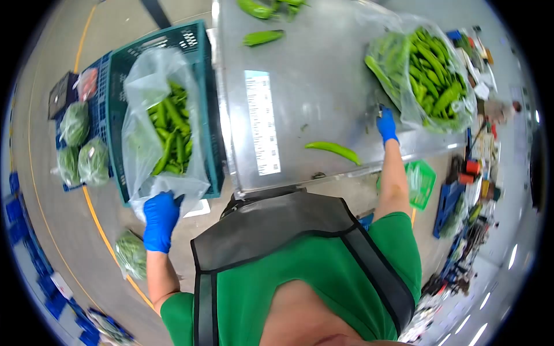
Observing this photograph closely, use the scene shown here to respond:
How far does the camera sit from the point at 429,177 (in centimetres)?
142.8

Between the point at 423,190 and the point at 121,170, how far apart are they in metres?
2.451

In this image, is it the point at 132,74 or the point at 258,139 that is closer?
the point at 132,74

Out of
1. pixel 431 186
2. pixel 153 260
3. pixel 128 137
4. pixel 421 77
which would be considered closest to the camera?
pixel 153 260

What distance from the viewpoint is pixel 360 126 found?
0.576 metres

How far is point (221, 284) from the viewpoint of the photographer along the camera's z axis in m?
0.201

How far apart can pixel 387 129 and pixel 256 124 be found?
415 millimetres

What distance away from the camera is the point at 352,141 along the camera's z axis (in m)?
0.562

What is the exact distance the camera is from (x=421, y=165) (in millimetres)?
1374

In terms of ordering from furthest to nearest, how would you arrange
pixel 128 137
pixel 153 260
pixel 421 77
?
pixel 128 137
pixel 421 77
pixel 153 260

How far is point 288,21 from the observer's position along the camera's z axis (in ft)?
1.450

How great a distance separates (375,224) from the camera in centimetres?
27.9

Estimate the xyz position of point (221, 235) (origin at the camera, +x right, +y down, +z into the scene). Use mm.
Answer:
(-84, 105, 266)

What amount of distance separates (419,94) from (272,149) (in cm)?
51.2

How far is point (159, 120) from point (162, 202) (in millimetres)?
395

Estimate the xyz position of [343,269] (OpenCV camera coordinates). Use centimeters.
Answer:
(9.1, 12.6, 19.1)

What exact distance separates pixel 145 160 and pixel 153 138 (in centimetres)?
7.0

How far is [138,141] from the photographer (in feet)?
1.546

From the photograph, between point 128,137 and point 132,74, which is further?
point 128,137

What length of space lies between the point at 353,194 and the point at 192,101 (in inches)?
60.56

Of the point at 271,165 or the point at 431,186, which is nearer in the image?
the point at 271,165

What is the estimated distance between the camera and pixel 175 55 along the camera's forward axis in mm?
296

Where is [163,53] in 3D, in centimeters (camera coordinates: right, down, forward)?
(-24.8, -26.6, 27.7)
